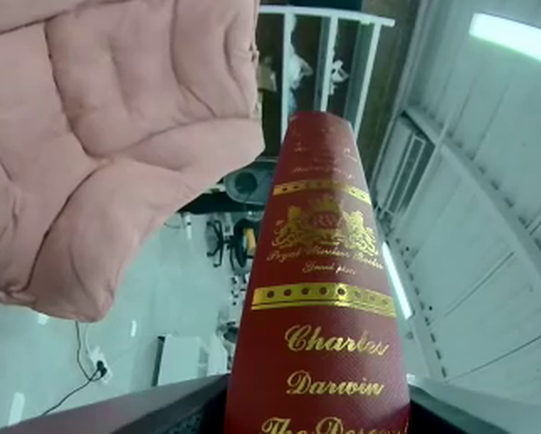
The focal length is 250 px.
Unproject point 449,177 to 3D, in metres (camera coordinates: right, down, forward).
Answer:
(1.948, -0.497, 2.398)

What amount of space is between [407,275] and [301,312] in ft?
12.318

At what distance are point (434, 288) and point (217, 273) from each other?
294.9cm

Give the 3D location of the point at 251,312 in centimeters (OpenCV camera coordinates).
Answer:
(-0.8, 3.7, 9.6)

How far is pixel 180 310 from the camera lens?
2.140 meters

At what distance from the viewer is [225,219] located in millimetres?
3574

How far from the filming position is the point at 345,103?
9.643 ft

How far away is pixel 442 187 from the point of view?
253.0cm

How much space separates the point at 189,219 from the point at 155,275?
2.721ft

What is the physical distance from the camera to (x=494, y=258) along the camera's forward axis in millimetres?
1721

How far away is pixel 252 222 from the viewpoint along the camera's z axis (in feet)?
11.328

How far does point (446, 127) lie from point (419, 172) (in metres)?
0.698

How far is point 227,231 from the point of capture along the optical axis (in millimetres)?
3628

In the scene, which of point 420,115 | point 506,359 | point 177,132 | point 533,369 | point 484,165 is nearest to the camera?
point 177,132

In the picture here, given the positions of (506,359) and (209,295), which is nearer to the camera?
(506,359)

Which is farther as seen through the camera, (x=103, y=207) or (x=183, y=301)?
(x=183, y=301)

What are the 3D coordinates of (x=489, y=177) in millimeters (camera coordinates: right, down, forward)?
(1976, -435, 1825)

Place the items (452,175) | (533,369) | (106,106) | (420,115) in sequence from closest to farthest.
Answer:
(106,106)
(533,369)
(452,175)
(420,115)

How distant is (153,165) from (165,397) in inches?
25.19

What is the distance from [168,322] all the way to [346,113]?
292.2 centimetres

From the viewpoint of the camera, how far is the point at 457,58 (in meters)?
2.106

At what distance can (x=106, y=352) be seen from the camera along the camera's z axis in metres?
1.080
